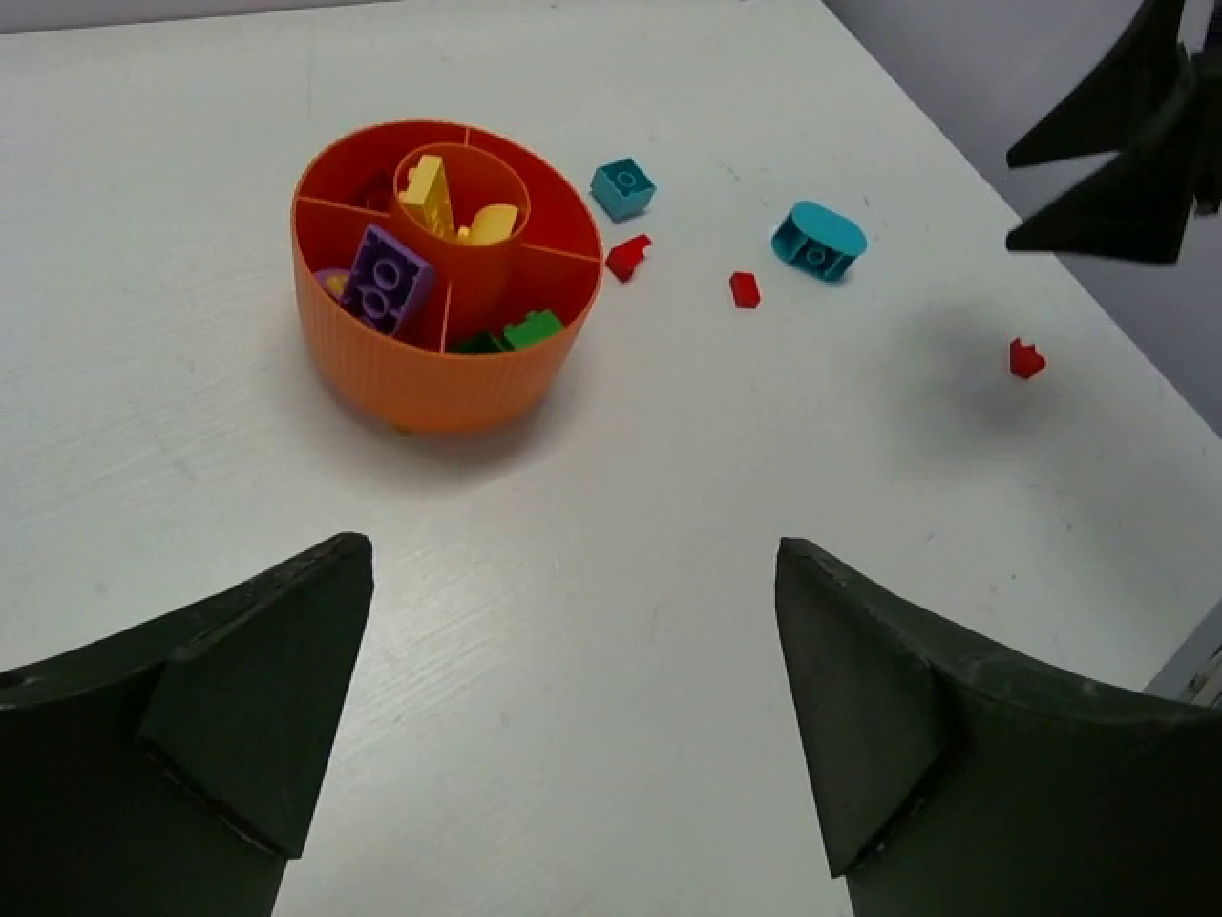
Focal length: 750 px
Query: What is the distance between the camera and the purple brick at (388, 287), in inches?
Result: The camera is 13.1 in from the purple brick at (388, 287).
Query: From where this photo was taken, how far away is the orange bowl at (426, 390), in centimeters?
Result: Maybe 34.9 cm.
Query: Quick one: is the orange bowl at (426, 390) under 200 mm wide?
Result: yep
